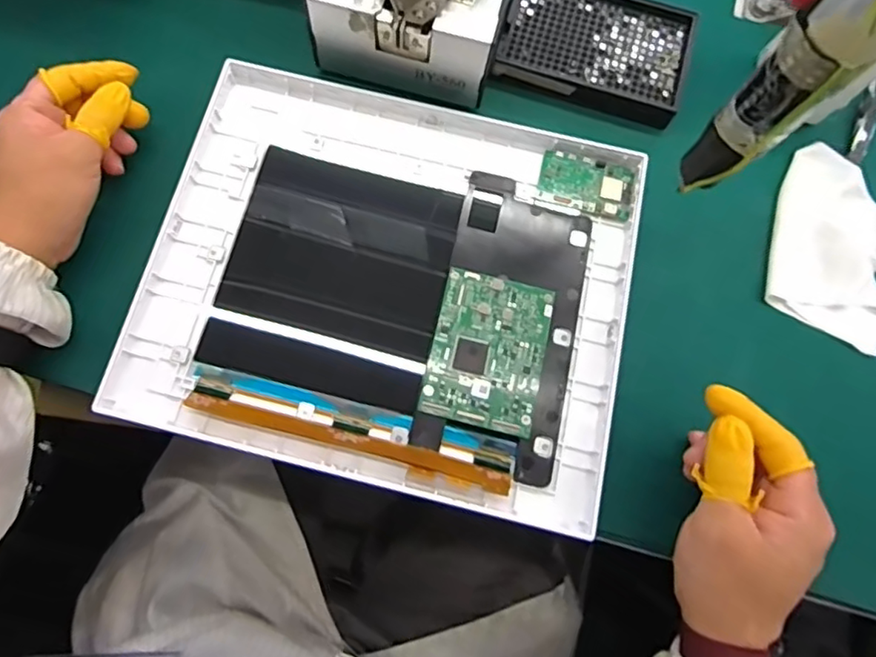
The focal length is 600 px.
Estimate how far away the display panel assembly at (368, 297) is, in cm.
39.8
